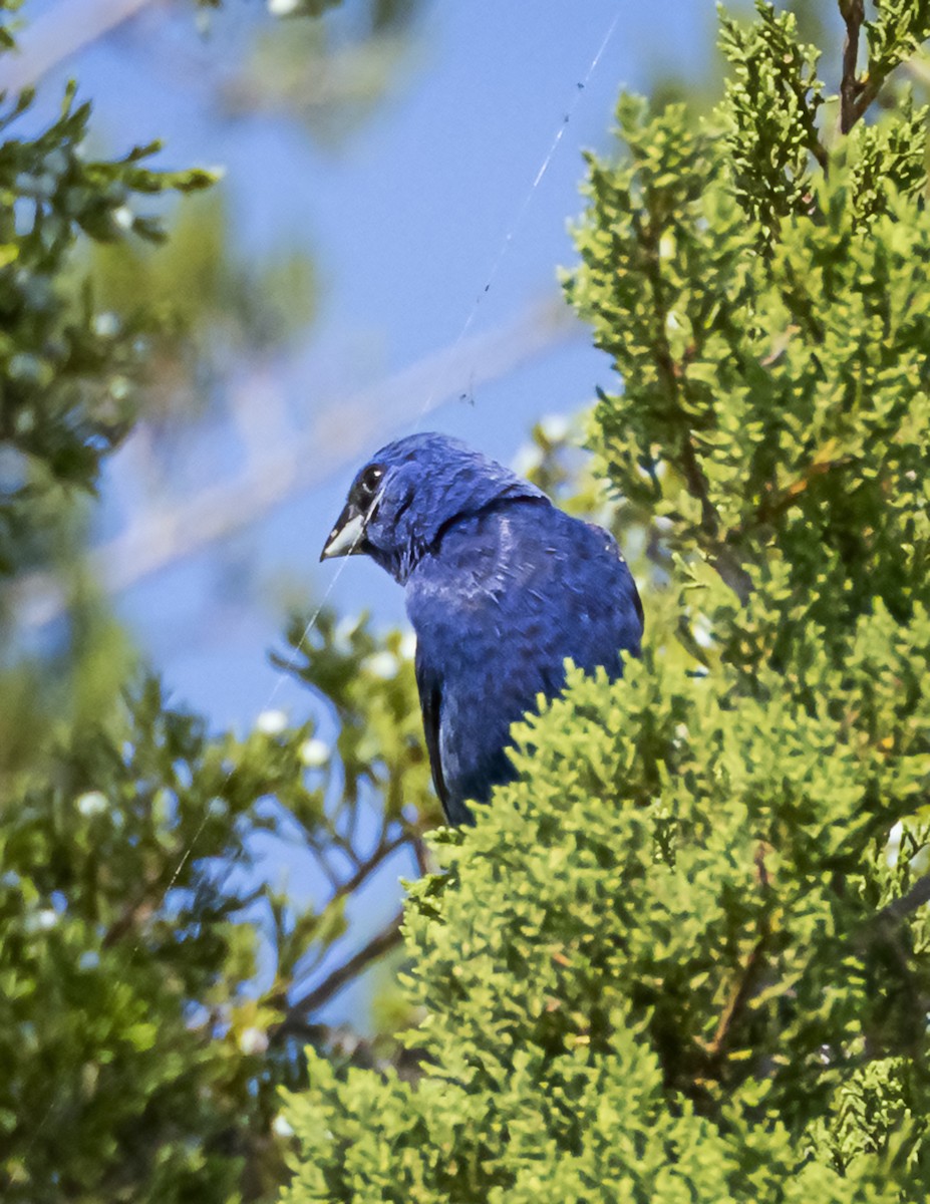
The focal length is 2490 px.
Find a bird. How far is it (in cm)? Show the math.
Pixel: (487, 598)
Opposite edges: (429, 432), (512, 779)
Apparent span = √((512 − 429)² + (779 − 432)²) = 357 px
Physical span ≈ 7.8 cm
Depth = focal length × physical span / apparent span = 2490 × 7.8 / 357 = 54.4 cm
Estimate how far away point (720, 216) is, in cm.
43.1
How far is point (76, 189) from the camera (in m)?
0.593
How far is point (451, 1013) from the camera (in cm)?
43.1
